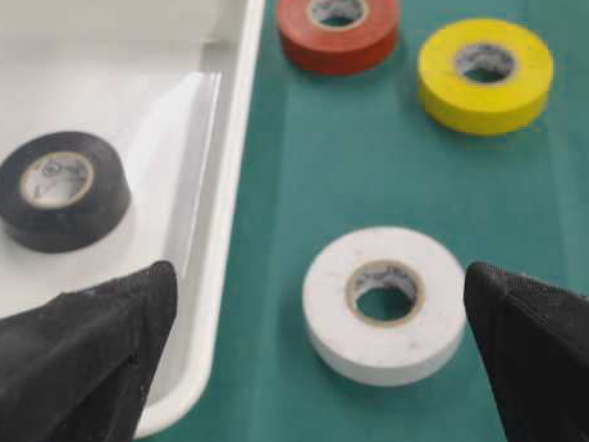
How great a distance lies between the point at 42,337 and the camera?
0.372ft

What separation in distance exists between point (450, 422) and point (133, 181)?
21.2 centimetres

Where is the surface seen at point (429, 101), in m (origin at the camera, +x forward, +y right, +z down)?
(0.454, 0.075, -0.066)

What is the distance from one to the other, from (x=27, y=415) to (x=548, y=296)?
0.08m

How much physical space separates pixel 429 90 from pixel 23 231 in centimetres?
22.5

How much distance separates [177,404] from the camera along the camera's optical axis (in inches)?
12.62

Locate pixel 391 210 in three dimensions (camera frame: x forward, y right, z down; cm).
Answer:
(42.5, 5.0, -0.5)

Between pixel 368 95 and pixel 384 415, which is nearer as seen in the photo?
pixel 384 415

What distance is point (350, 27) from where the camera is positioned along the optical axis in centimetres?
48.2

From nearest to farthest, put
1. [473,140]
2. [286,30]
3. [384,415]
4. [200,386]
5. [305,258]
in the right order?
[200,386]
[384,415]
[305,258]
[473,140]
[286,30]

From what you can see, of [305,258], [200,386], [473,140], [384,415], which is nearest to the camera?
[200,386]

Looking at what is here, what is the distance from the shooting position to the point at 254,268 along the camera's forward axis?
1.343 ft

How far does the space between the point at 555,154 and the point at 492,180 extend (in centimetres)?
3.9

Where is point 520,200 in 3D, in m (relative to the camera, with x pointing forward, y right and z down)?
(0.422, 0.117, -0.011)

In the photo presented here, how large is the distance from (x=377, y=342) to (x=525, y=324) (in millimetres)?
232

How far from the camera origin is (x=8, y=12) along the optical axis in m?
0.50

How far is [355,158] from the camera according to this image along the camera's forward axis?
448 mm

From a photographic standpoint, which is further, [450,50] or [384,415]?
[450,50]

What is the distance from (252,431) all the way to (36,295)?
132 mm

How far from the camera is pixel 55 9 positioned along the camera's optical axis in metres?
0.50

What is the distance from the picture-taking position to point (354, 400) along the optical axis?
363 millimetres

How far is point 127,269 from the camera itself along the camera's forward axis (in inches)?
16.22

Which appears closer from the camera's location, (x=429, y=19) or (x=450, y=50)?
(x=450, y=50)
